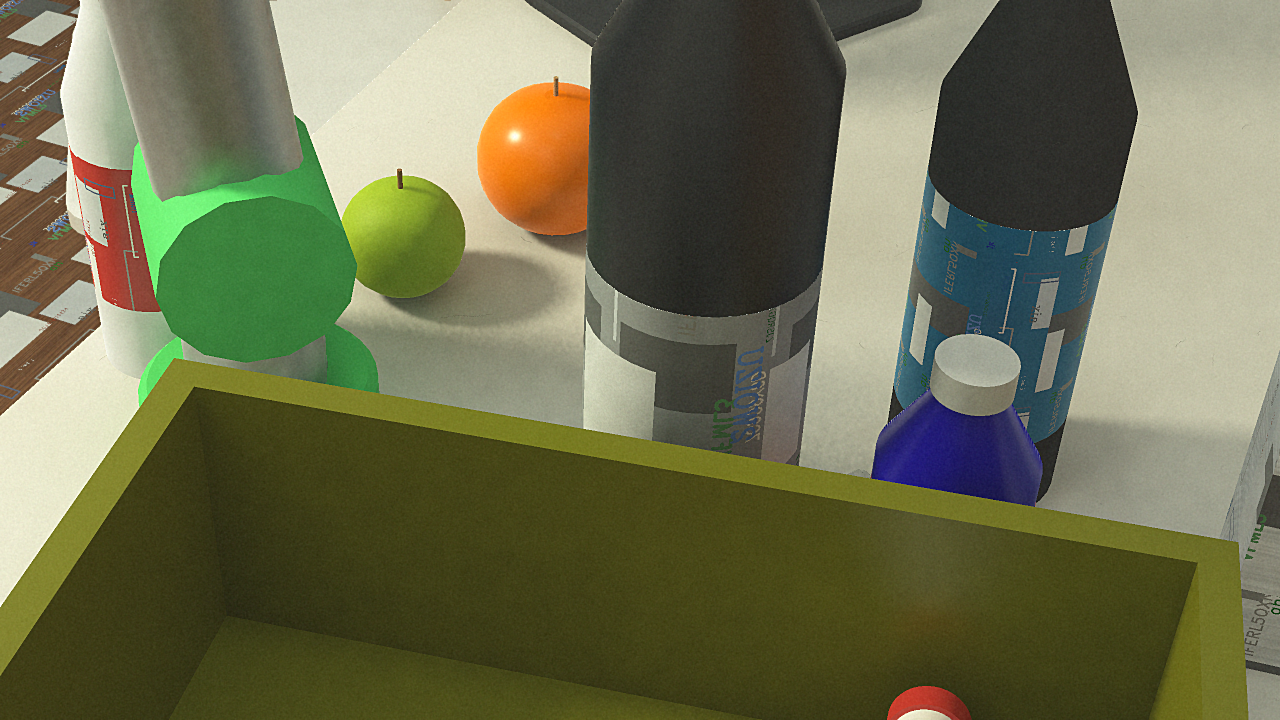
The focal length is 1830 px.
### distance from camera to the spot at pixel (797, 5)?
Roughly 598mm

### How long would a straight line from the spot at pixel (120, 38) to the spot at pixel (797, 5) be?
Roughly 251mm

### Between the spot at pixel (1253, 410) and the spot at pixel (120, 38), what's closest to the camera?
The spot at pixel (120, 38)

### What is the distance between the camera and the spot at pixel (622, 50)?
Roughly 606mm

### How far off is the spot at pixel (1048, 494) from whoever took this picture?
Roughly 807mm

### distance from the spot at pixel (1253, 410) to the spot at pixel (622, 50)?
Roughly 409mm

